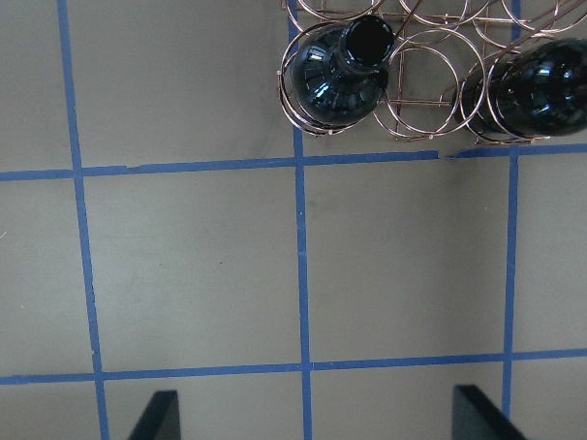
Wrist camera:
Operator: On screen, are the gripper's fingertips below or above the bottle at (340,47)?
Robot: below
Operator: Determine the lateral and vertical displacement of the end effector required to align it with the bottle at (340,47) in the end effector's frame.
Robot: 2.1 cm to the right / 15.0 cm up
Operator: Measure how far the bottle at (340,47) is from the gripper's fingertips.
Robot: 17.9 cm
